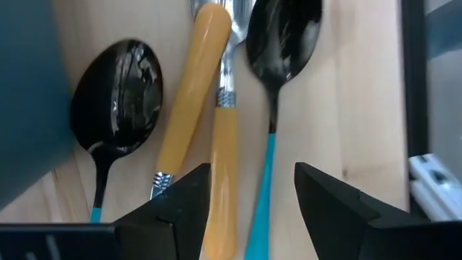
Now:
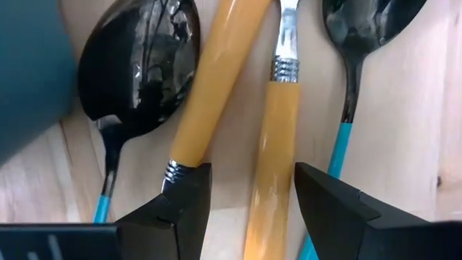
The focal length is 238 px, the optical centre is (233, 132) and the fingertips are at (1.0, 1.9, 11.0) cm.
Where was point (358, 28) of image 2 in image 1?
[270, 69]
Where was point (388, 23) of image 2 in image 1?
[290, 66]
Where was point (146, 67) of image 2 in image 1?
[122, 103]
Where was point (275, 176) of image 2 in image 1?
[226, 177]
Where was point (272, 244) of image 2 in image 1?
[229, 229]
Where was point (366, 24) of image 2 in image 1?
[274, 67]
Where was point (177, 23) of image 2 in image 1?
[143, 68]
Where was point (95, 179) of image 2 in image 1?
[80, 201]
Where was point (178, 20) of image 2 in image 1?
[144, 66]
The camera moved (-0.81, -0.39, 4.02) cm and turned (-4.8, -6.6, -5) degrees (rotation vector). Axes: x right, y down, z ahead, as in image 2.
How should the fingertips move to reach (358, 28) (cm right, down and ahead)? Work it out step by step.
Same point in image 1: (270, 69)
Lens distortion: small
Corrected for the turn = (270, 69) rotated by (4.8, 6.6, 5) degrees = (307, 50)
Disparity in x = 307 - 358 = -51 px
Pixels from centre = 307 - 233 = 74 px
Depth = (focal length × move right - pixels from centre × move ahead) / disparity = (238 × (-0.81) - 74 × 4.02) / (-51) = (-192.78 - 297.48) / (-51) = -490.26 / (-51) = 9.6 cm
Right of the camera = (x - centre x) × depth / focal length = (358 - 233) × 9.6 / 238 = 5.0 cm
Down from the camera = (y - centre y) × depth / focal length = (28 - 132) × 9.6 / 238 = -4.2 cm
Offset = (right, down, depth) - fingertips = (5.0, -4.2, 9.6) - (1.0, 1.9, 11.0) = (4.0, -6.1, -1.4) cm
Would closing now pinch that exact spot? no
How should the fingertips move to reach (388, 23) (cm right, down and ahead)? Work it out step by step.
Same point in image 1: (290, 66)
Lens distortion: small
Corrected for the turn = (290, 66) rotated by (4.8, 6.6, 5) degrees = (329, 48)
Disparity in x = 329 - 388 = -59 px
Pixels from centre = 329 - 233 = 96 px
Depth = (focal length × move right - pixels from centre × move ahead) / disparity = (238 × (-0.81) - 96 × 4.02) / (-59) = (-192.78 - 385.92) / (-59) = -578.7 / (-59) = 9.8 cm
Right of the camera ≈ 6.5 cm
Down from the camera ≈ -4.6 cm
Offset = (right, down, depth) - fingertips = (6.5, -4.6, 9.8) - (1.0, 1.9, 11.0) = (5.5, -6.5, -1.2) cm
Would closing now pinch that exact spot? no
